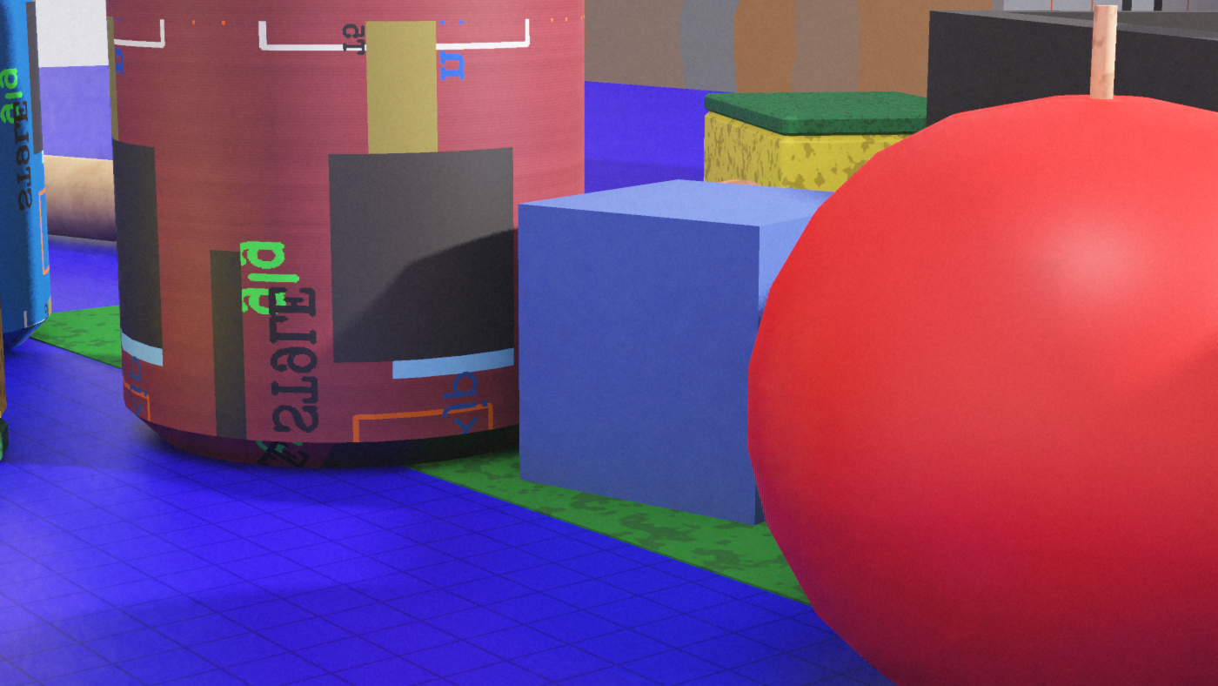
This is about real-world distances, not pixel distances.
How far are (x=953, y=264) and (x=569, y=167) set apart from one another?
0.541 ft

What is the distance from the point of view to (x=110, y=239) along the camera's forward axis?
0.611 metres

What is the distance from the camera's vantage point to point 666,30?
393.7cm

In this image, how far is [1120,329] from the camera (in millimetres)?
190

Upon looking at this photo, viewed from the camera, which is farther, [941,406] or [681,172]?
[681,172]

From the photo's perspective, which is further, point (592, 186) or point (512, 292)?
point (592, 186)

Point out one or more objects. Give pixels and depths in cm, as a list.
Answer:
- block (649, 338): 31.5 cm

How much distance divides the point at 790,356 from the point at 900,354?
0.017m

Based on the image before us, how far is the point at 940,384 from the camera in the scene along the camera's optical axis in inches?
7.70

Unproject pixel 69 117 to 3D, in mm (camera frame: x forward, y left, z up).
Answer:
(1120, 305, 128)

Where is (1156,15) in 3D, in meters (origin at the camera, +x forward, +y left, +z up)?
(0.460, -0.127, 0.076)

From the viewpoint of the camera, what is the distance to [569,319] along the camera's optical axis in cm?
32.4

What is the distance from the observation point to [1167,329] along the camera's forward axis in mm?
190

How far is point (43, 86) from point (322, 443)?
1128 millimetres

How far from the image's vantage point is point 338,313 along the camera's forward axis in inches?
13.07

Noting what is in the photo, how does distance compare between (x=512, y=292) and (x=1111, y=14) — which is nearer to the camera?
(x=1111, y=14)

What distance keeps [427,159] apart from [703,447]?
0.068 metres

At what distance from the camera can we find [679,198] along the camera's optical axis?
1.101 ft
